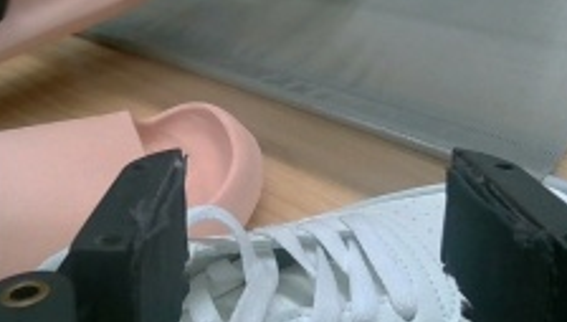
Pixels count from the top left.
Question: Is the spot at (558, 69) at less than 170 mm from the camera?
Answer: no

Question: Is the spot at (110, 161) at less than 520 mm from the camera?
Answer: yes

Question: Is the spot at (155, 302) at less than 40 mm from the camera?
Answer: no

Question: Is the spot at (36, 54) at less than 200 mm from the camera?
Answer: no

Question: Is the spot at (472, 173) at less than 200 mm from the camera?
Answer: yes

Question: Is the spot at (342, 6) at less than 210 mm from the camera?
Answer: no

